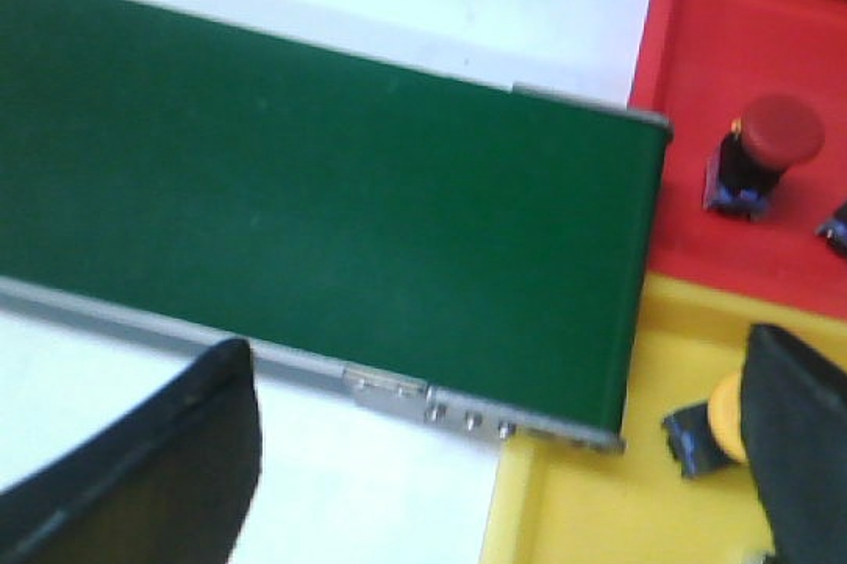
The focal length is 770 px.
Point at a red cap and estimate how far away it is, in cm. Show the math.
Pixel: (779, 127)
Edge pixels: (741, 132), (824, 132)
Span in the image = 824 − 741 = 83 px
True span ≈ 3.8 cm
Depth = focal length × true span ÷ span in the image = 770 × 3.8 ÷ 83 = 35.3 cm
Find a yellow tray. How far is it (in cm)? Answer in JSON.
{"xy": [574, 510], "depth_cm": 34.5}
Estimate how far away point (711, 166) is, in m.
0.411
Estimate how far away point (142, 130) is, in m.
0.342
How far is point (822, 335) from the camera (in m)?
0.363
